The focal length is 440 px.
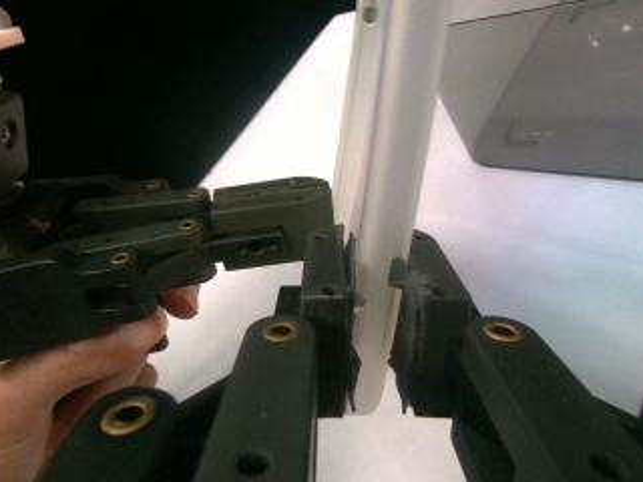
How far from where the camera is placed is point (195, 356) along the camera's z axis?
0.32 meters

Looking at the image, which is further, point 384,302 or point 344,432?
point 344,432

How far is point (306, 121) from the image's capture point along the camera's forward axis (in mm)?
420

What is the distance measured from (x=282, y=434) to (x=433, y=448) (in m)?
0.16

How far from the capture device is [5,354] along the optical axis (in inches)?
4.95

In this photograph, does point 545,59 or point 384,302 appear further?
point 545,59

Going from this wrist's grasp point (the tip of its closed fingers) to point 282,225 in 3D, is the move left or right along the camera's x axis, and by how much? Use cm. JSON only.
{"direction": "left", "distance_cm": 2.2}

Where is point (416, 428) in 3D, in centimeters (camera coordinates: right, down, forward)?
(4.4, 8.6, 19.9)

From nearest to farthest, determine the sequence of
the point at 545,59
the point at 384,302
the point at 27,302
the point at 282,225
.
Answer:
1. the point at 384,302
2. the point at 27,302
3. the point at 282,225
4. the point at 545,59

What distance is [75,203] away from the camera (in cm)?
16.2

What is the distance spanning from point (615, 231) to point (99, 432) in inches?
8.64

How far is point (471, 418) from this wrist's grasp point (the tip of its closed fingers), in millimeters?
49

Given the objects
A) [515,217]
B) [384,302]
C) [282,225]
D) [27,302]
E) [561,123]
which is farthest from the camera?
[515,217]

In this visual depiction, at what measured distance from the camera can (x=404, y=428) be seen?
0.663 ft

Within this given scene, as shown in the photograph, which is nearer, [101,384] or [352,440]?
[101,384]

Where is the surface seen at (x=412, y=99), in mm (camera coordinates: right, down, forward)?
(15, -23, 70)

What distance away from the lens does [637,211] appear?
19.8cm

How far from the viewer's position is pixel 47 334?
0.13 metres

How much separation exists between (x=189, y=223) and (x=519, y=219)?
0.564 ft

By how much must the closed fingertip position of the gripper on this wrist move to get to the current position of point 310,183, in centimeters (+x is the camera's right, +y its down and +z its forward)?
(-1.3, -2.7, 4.3)

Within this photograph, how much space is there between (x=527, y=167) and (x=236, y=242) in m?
0.18

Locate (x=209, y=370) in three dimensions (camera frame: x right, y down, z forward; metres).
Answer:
(-0.076, 0.089, 0.298)

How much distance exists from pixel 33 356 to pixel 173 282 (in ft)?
0.16

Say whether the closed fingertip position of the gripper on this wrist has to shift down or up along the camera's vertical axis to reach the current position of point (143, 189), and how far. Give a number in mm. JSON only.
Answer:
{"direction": "up", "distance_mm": 27}

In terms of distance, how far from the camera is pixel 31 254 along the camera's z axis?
12.4 centimetres

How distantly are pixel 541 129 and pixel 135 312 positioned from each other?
0.650 feet

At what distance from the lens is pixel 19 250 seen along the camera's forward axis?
0.13 m
